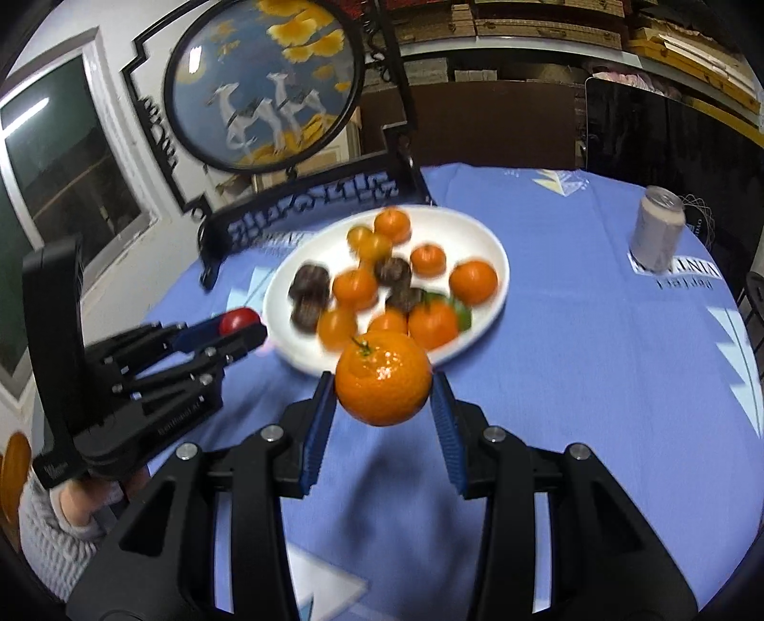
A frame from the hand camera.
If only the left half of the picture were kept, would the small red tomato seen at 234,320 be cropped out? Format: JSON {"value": "no"}
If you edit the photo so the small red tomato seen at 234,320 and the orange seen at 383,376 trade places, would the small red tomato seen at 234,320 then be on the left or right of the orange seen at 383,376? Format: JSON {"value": "right"}
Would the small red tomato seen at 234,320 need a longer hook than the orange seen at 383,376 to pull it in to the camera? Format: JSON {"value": "yes"}
